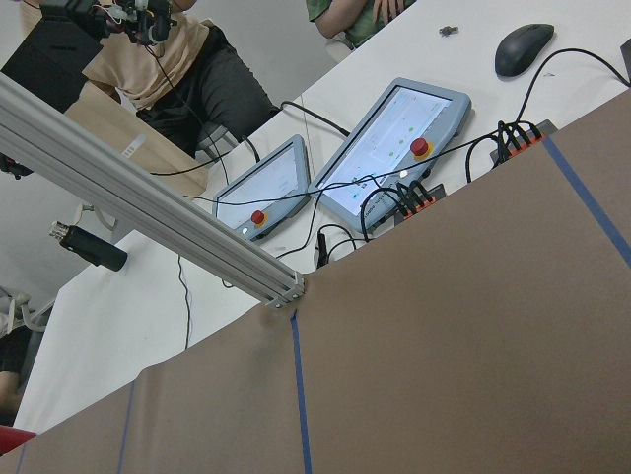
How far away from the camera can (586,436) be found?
1.228 ft

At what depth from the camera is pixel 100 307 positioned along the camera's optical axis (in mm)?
1381

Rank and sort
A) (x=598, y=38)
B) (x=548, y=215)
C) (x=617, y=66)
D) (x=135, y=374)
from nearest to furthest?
(x=548, y=215), (x=617, y=66), (x=598, y=38), (x=135, y=374)

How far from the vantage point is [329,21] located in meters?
1.436

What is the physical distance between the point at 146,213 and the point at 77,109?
0.748 meters

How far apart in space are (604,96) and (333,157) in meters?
0.467

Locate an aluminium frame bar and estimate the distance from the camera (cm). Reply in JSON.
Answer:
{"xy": [148, 211], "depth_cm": 52.3}

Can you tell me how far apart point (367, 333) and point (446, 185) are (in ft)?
1.002

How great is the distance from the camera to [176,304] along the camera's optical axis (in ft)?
3.630

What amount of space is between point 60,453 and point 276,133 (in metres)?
0.862

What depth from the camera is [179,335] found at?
3.381ft

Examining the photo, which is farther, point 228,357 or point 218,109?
point 218,109

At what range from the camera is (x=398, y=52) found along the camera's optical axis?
1.019 m

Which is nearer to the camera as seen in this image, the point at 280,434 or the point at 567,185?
the point at 567,185

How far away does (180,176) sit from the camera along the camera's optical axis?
126.4cm

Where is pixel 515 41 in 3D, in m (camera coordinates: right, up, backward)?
(0.327, 0.319, -0.751)

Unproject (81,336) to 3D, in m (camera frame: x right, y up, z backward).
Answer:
(-0.704, -0.301, -1.362)

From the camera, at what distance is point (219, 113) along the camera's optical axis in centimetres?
141.4
